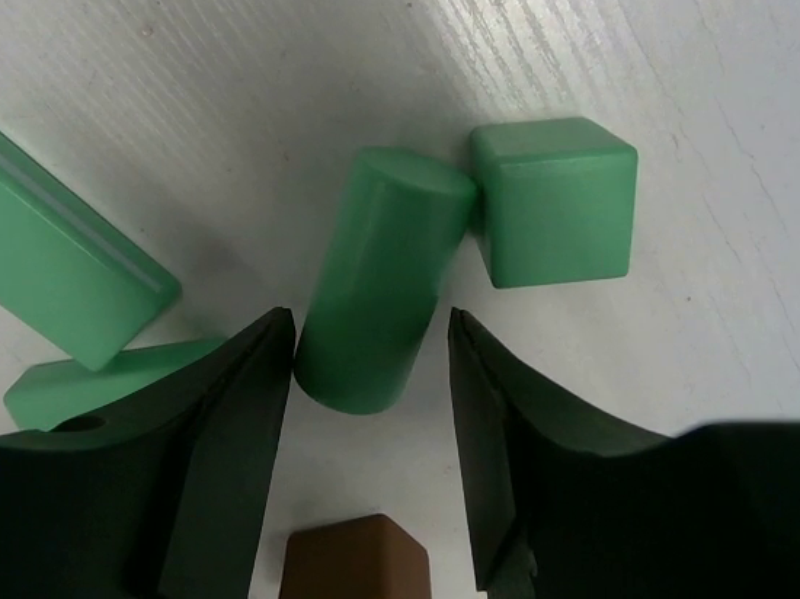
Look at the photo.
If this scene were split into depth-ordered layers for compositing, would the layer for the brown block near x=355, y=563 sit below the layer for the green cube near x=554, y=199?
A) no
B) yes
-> B
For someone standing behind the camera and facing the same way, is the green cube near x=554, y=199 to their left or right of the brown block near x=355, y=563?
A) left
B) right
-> B
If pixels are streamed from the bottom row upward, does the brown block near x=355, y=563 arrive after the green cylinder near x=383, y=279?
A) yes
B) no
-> B
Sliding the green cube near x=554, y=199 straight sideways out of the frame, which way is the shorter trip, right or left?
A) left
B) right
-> B
